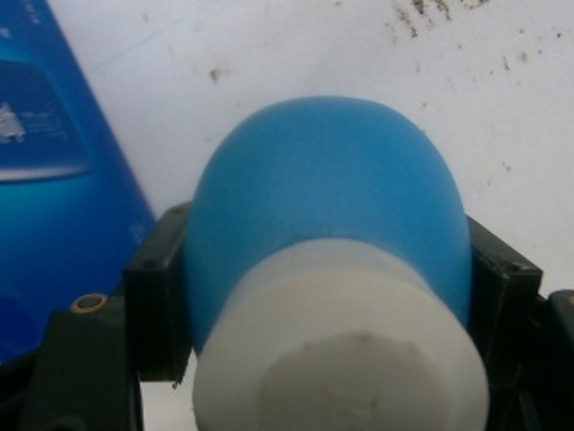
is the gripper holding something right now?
yes, it has something between its fingers.
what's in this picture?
a gripper with black fingers is holding a rounded blue object with a white cap-like end over a pale, dirty surface, with something shiny and blue off to the left.
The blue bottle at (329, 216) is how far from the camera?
I'd estimate 0.072 m.
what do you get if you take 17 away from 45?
45 minus 17 is 28.
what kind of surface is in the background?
a white surface with dark specks
